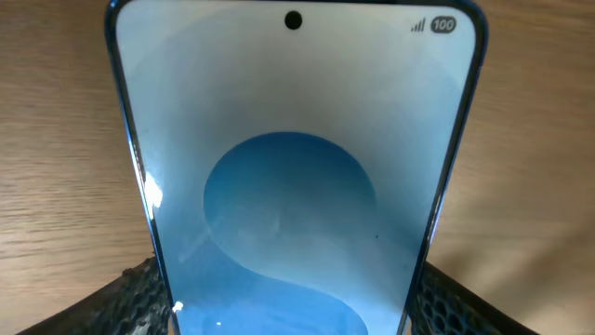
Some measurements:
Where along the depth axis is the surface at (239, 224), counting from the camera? 8.0 cm
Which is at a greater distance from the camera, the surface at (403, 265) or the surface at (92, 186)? the surface at (92, 186)
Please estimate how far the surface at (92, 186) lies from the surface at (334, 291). 14.7 cm
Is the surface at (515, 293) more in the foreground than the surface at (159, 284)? no
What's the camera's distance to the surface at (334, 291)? 8.9 cm
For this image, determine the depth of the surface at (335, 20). 5.9 cm
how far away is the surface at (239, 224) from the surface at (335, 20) 5.4 cm
